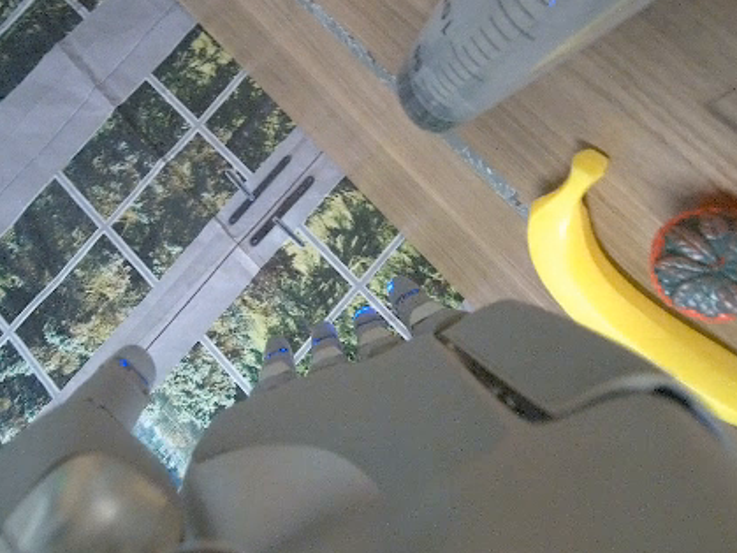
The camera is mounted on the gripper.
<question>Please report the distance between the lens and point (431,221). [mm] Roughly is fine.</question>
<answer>approximately 441 mm</answer>
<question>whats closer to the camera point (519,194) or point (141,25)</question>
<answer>point (519,194)</answer>
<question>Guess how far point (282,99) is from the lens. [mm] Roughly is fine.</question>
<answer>approximately 530 mm</answer>
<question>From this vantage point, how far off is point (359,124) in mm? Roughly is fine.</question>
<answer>approximately 399 mm</answer>
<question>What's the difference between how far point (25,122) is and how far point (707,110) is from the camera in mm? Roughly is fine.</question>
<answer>approximately 378 mm</answer>
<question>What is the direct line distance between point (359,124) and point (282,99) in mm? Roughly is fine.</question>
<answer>approximately 191 mm</answer>
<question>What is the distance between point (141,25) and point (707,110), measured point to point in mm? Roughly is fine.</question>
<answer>approximately 702 mm</answer>
